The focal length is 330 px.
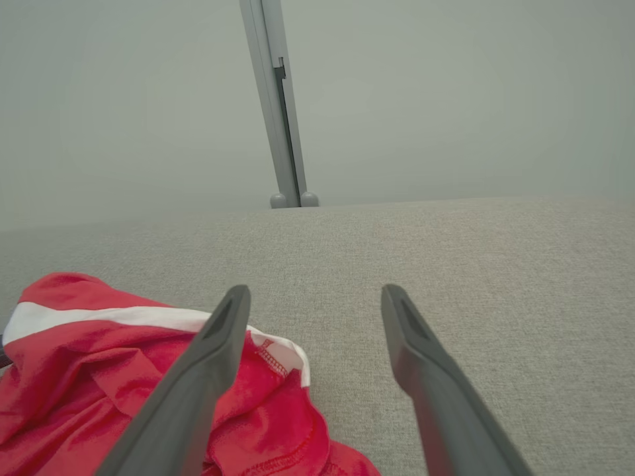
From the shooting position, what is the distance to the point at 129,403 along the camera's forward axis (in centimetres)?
16.8

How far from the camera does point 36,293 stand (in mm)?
219

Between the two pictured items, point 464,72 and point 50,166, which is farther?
point 50,166

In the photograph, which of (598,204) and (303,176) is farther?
(303,176)

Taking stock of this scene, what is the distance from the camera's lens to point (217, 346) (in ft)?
0.257

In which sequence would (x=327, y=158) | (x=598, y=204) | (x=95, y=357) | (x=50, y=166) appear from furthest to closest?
1. (x=50, y=166)
2. (x=327, y=158)
3. (x=598, y=204)
4. (x=95, y=357)

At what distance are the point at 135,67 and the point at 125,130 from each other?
0.137m

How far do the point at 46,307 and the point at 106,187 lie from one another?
2.311 feet

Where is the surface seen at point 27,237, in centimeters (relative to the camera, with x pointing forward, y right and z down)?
(45.8, -42.3, -0.2)

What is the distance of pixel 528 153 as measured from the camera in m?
0.653

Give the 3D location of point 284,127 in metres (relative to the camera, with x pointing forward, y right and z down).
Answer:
(0.694, -0.069, -0.229)

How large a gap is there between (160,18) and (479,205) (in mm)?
626

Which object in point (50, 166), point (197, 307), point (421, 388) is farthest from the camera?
point (50, 166)

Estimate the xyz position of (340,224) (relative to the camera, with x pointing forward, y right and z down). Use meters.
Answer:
(0.373, 0.026, -0.015)

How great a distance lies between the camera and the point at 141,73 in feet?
2.138

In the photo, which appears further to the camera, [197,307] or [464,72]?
[464,72]

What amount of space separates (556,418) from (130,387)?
0.241 m

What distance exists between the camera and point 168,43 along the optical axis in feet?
2.034

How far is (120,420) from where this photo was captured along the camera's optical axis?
6.68 inches

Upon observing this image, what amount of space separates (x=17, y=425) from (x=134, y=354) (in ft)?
0.241

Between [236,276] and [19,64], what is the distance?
0.753 metres

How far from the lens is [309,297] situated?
0.269m

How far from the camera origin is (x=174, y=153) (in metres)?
0.736
